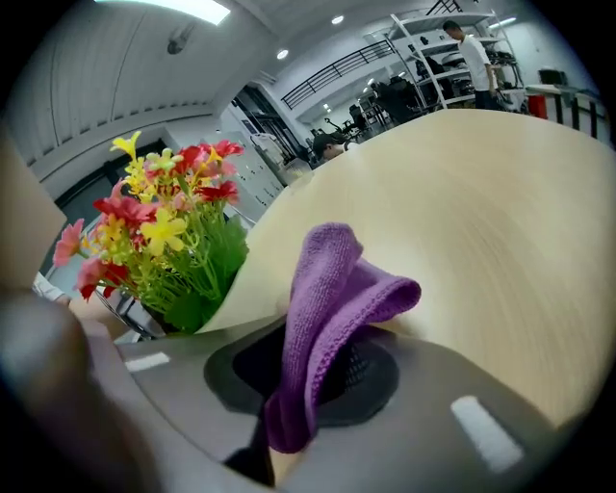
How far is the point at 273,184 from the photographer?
243.8 centimetres

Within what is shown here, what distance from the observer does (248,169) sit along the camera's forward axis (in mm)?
1996

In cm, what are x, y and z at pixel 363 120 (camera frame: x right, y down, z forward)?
(201.6, -427.0, 398.1)

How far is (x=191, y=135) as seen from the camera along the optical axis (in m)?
1.657

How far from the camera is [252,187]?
1961mm

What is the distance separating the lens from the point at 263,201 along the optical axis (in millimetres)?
2050

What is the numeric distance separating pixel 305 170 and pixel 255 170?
191.3 centimetres

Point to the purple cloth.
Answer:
(343, 289)

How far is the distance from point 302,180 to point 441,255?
1.921 ft

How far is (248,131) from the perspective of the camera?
9.818 feet

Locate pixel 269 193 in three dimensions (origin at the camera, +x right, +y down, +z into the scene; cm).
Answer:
(-57.8, -82.2, 226.8)

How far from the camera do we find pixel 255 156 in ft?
7.363

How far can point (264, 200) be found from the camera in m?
2.077
